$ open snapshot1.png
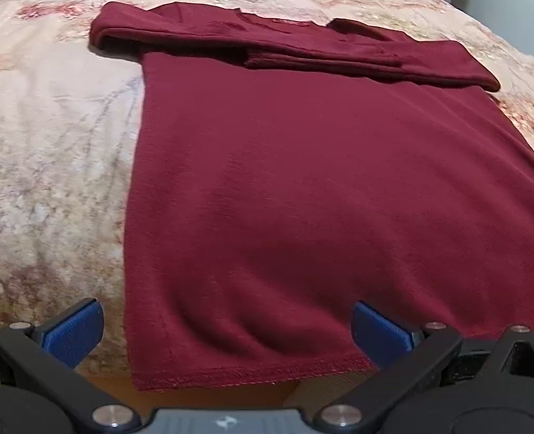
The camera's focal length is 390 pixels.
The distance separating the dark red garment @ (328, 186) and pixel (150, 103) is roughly 14.6 cm.
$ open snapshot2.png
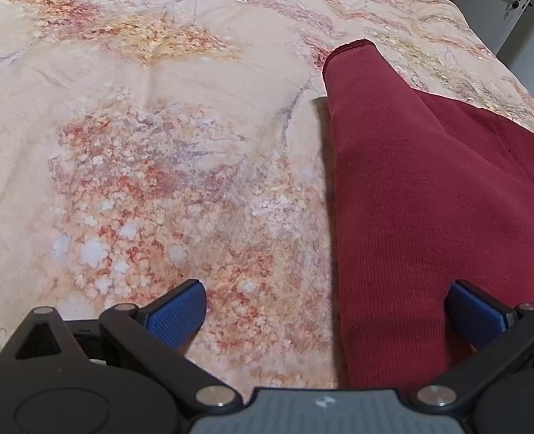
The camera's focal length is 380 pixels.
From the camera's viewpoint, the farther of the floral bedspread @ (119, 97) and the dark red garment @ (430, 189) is the floral bedspread.
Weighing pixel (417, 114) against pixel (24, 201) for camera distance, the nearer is pixel (24, 201).
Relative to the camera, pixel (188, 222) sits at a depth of 17.8 cm.
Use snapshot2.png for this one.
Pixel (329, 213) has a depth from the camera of 21.7 cm.
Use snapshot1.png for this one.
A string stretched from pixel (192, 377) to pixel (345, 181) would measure 15.1 cm.
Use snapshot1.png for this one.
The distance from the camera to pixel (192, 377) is 19.5 cm.
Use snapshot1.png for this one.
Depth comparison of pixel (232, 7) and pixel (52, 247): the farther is pixel (232, 7).
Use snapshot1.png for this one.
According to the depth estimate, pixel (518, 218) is 25.4 cm from the camera.
